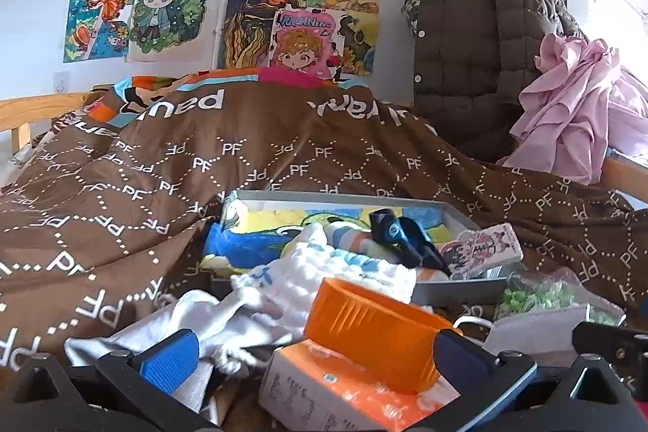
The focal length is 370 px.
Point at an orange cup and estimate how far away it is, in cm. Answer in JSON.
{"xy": [383, 334], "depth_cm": 21.7}
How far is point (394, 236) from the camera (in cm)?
35.2
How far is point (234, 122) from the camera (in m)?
0.65
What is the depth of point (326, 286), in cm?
22.6
